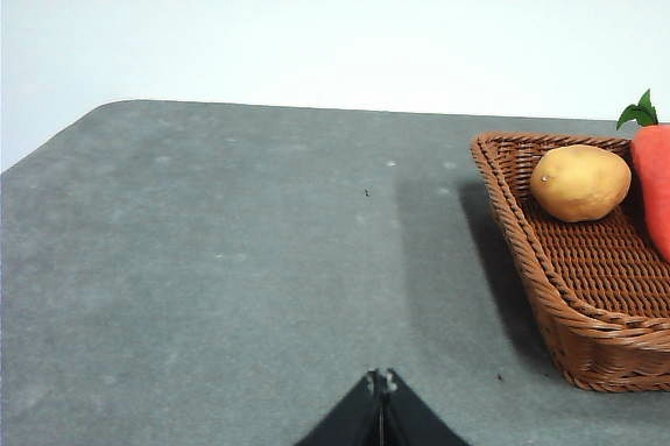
In reality, the potato is 78 millimeters wide.
Relative to the camera, the potato sits at a depth of 411 millimeters.
The real-world distance between the wicker basket seen at (630, 320) and the potato seen at (578, 181) is approximately 195 millimeters.
